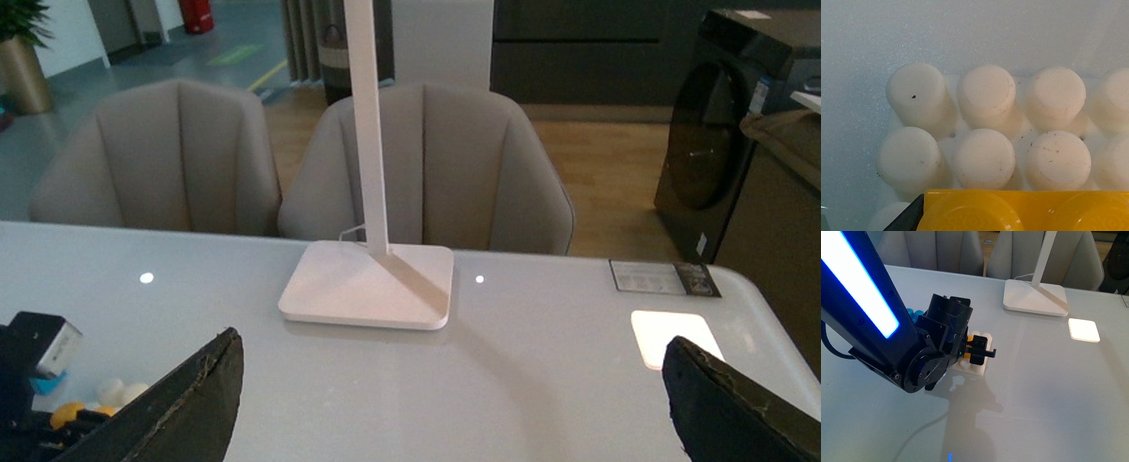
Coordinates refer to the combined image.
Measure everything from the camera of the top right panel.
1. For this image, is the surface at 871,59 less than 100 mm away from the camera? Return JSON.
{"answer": false}
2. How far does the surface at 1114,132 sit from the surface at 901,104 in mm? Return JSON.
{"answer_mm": 94}
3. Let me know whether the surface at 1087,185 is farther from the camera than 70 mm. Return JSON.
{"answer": true}
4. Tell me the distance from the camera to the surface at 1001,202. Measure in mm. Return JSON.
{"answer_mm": 72}
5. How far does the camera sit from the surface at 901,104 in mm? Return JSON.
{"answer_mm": 135}
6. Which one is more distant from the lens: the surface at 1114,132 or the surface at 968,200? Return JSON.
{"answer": "surface at 1114,132"}
